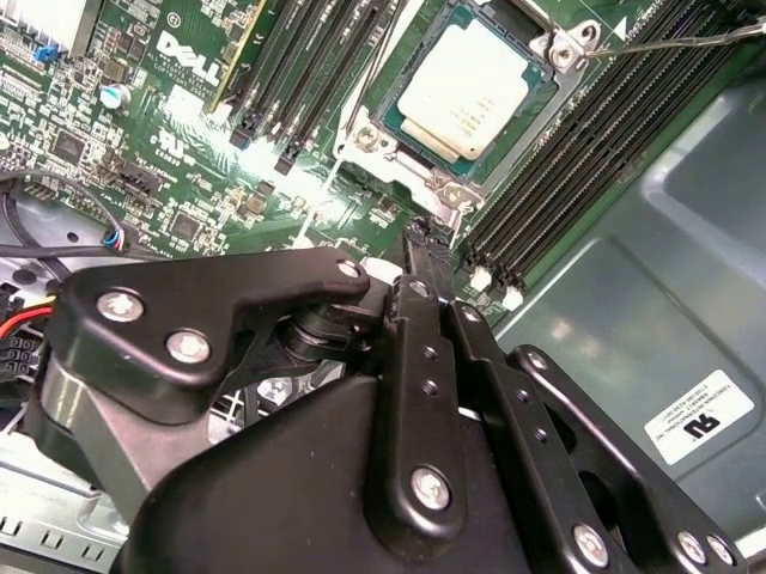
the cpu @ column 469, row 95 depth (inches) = 7.5
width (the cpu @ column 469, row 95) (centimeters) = 4.3
